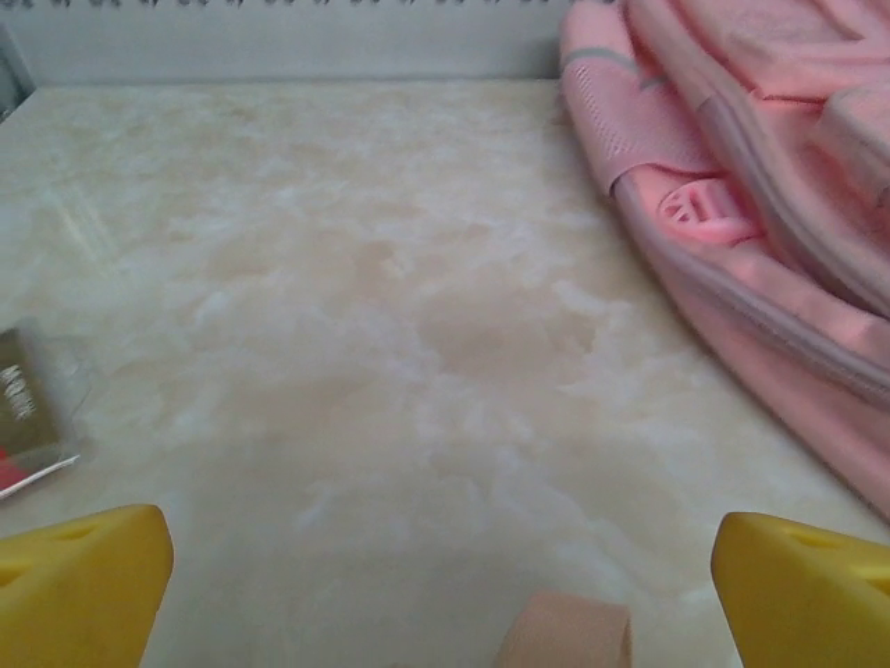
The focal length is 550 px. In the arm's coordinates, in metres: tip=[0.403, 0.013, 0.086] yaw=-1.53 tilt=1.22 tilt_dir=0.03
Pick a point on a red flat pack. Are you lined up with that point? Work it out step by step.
Red flat pack: pixel (21, 418)
Spot straight below the gripper: (431, 654)
Error right in the image ≈ -0.142 m
Error up in the image ≈ 0.068 m
Image right, in the arm's axes = (cos(yaw), sin(yaw)) = (cos(-1.53), sin(-1.53)) = (0.041, -0.999)
Image up, in the arm's axes = (-sin(yaw), cos(yaw)) = (0.999, 0.041)
Move = error right × image right + error up × image up = -0.142 × (0.041, -0.999) + 0.068 × (0.999, 0.041) = (0.062, 0.145) m
Goal = tip + move = (0.403, 0.013) + (0.062, 0.145) = (0.465, 0.158) m
Distance to move = √(0.062² + 0.145²) = 0.158 m
Lined up (within 0.02 m)? 0.158 ≥ 0.02, so no
